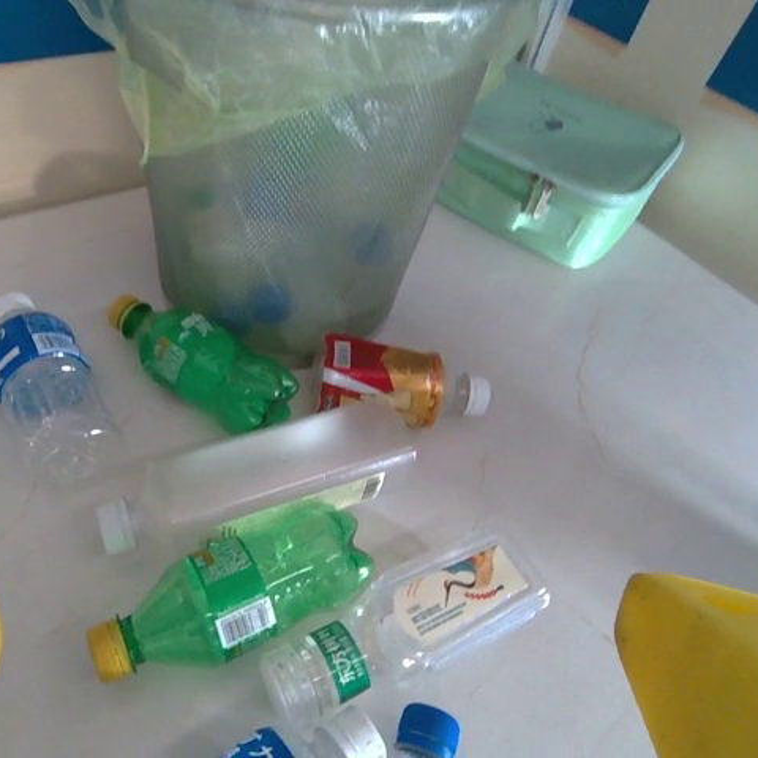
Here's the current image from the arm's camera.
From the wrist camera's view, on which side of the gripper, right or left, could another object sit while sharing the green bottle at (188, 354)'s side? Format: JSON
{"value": "left"}

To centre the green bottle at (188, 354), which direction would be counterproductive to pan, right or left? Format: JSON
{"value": "right"}

